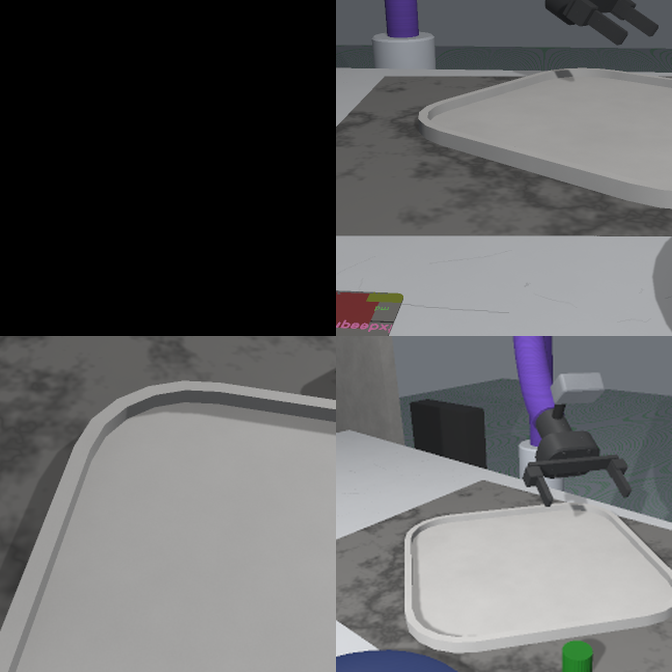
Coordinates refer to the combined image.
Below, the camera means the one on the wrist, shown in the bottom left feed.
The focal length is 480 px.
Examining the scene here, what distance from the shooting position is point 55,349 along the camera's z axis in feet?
0.91

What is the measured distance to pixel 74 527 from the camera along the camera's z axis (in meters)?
0.20

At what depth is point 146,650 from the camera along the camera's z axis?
16.9cm

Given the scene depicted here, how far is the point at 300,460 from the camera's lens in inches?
9.09

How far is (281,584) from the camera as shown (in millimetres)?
189

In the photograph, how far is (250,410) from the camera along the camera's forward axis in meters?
0.25

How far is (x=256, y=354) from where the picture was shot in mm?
287

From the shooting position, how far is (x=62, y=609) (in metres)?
0.18
